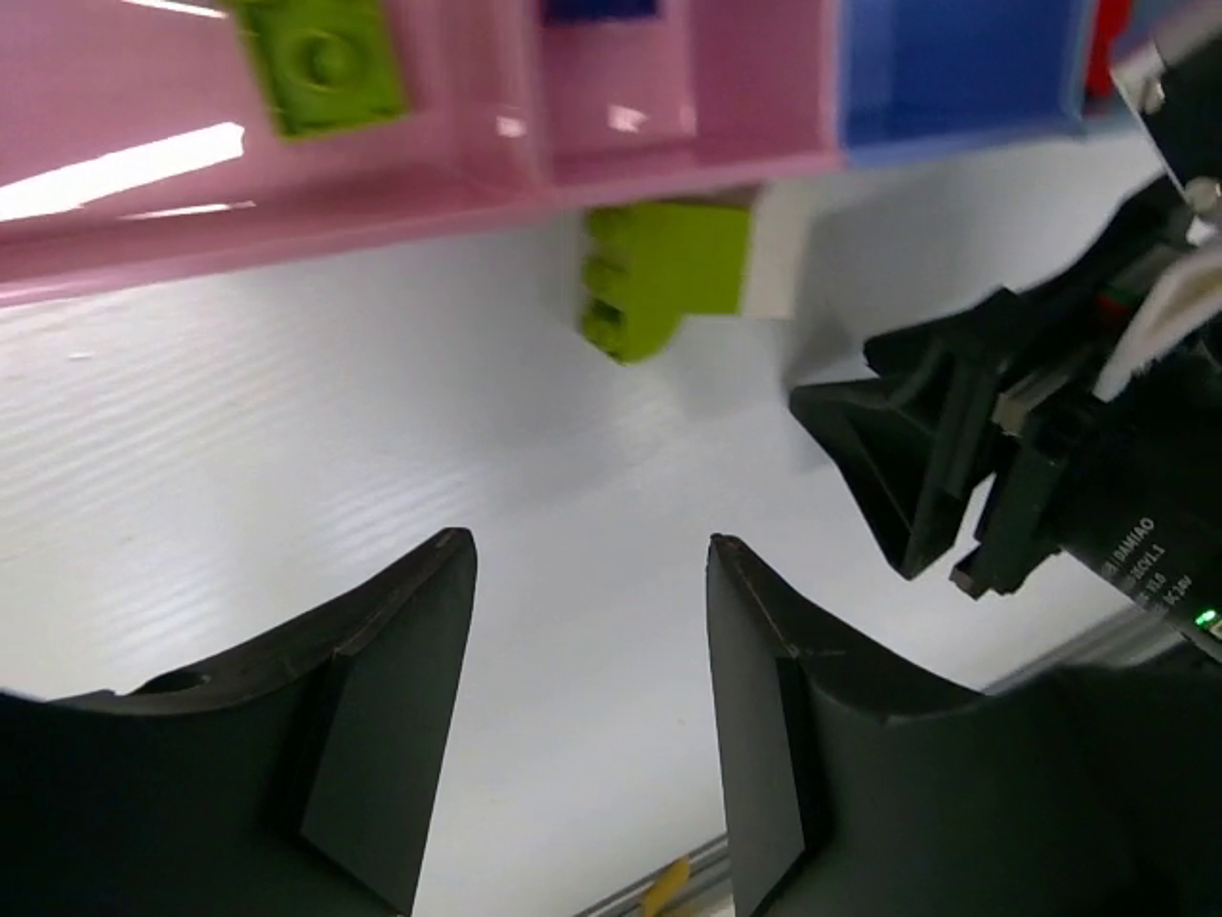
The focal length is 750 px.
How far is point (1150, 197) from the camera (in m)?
0.178
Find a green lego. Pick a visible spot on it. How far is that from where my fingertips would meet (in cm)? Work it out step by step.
Where the fingertips would meet: pixel (580, 549), depth ≈ 14.9 cm
Green lego: pixel (319, 62), depth ≈ 17.7 cm
Forward = object depth - fingertip depth = 17.7 - 14.9 = 2.8 cm
Right of the fingertips ≈ -6.3 cm
Down from the fingertips ≈ -11.3 cm
Straight-line distance = √(forward² + right² + down²) = √(2.8² + (-6.3)² + (-11.3)²) = 13.2 cm
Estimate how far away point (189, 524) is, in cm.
22.7
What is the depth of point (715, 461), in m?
0.289
